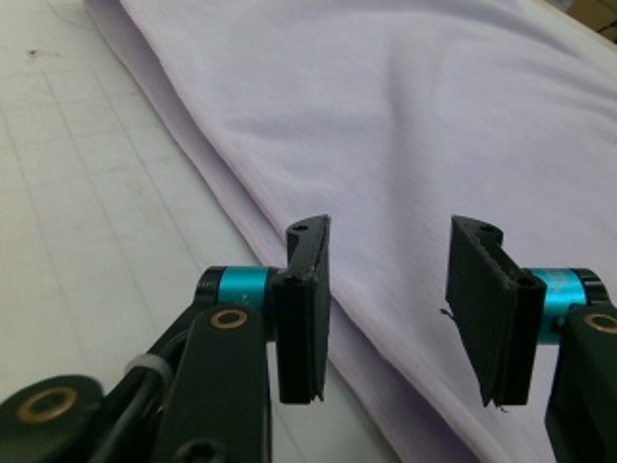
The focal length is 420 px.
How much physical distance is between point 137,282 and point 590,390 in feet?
0.427

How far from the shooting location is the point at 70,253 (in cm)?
14.6

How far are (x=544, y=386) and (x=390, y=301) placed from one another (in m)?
0.058

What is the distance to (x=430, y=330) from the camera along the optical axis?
14.1cm

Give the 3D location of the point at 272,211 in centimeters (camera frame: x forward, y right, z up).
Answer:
(16.9, -1.4, 0.8)

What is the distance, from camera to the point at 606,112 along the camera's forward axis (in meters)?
0.293

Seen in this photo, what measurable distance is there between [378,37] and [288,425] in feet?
0.859

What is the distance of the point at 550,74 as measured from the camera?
31.5 centimetres

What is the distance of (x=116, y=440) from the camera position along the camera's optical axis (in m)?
0.054

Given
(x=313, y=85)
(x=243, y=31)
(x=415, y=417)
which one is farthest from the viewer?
(x=243, y=31)

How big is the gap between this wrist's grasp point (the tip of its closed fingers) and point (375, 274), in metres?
0.050

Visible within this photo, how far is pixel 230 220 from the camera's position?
16.7 cm

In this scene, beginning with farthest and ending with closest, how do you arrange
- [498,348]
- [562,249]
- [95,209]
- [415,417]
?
[562,249] > [95,209] > [415,417] > [498,348]

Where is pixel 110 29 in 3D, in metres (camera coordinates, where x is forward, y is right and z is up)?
(0.238, -0.107, 0.110)

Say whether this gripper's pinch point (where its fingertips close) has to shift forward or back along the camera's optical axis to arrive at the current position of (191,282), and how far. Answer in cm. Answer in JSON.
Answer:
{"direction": "forward", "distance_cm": 3.5}

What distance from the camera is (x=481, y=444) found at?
0.099 meters

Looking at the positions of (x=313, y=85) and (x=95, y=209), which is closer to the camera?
(x=95, y=209)

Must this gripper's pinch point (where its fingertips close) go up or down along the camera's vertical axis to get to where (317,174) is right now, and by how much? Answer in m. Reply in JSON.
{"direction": "up", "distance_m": 0.033}

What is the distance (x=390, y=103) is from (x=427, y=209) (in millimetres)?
83

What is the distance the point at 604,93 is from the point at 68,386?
0.393 m

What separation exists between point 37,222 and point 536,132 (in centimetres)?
26.8

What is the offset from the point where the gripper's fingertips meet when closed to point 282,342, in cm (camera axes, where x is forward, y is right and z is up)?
(-3.5, -2.5, -1.3)

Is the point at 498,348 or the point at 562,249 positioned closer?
the point at 498,348

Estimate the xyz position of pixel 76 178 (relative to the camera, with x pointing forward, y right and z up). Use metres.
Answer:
(0.167, -0.087, 0.020)

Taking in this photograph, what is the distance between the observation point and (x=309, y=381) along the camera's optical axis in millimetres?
78

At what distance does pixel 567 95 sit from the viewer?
0.979 feet

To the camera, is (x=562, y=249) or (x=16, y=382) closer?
(x=16, y=382)
